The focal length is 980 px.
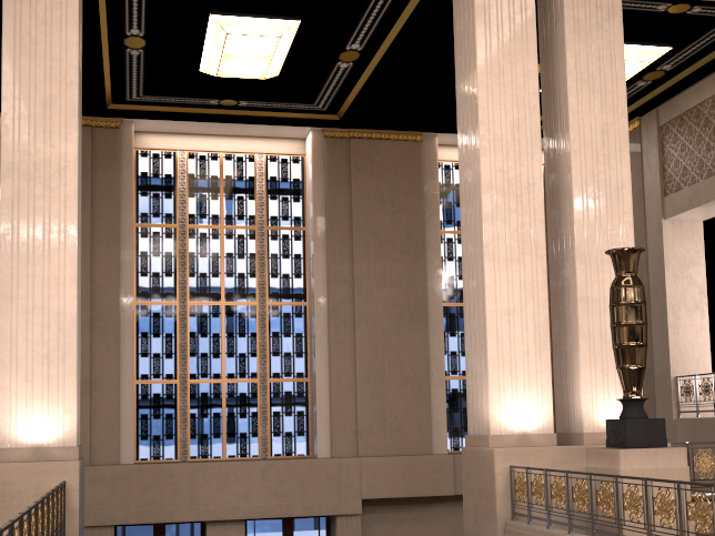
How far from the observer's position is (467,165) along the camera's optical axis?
10.7 meters

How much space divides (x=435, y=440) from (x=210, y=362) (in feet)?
13.4

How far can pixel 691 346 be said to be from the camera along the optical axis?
1587 centimetres

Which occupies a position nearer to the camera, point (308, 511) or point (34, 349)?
point (34, 349)

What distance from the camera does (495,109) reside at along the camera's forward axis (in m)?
10.5

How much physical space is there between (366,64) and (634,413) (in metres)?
7.61

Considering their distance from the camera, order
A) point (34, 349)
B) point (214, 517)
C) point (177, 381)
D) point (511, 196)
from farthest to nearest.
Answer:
1. point (177, 381)
2. point (214, 517)
3. point (511, 196)
4. point (34, 349)

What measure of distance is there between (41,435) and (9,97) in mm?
3205

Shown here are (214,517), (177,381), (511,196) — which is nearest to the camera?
(511,196)

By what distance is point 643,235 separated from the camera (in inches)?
656

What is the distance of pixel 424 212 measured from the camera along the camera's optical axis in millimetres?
17277

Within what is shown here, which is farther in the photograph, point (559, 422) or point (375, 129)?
point (375, 129)

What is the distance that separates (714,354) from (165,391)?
10.5m

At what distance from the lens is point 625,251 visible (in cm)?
903

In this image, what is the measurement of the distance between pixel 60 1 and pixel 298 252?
823 centimetres

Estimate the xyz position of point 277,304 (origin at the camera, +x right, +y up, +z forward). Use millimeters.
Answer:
(-1405, -647, 17071)

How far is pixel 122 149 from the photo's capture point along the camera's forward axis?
53.6 ft

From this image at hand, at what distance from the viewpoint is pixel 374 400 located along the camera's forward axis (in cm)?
1652

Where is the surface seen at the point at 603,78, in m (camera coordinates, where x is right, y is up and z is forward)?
(2.69, 2.07, 10.83)

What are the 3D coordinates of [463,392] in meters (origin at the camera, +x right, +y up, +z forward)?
(1.92, -2.25, 17.58)

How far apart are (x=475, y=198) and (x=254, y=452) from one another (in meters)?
7.85

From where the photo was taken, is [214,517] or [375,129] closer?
[214,517]

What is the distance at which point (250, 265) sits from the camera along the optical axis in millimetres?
17086
